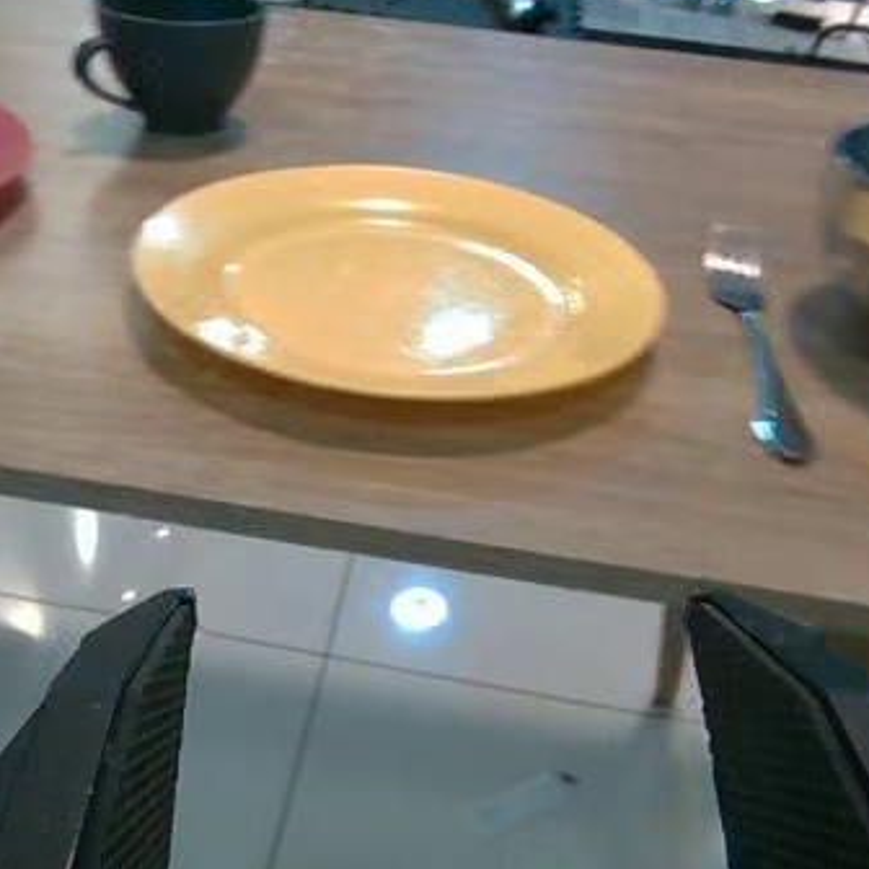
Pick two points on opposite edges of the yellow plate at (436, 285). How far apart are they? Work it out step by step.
Physical span ≈ 20.2 cm
Edges: (132, 264), (663, 302)
Span in pixels = √((663 - 132)² + (302 - 264)²) = 532 px
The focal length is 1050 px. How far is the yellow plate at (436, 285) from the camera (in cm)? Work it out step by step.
Distance = focal length × physical span / span in pixels = 1050 × 20.2 / 532 = 39.9 cm
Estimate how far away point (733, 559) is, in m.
0.304
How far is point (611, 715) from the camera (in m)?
1.171
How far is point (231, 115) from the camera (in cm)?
59.8
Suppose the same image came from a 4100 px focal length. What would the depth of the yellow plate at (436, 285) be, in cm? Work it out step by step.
Distance = focal length × physical span / span in pixels = 4100 × 20.2 / 532 = 155.7 cm
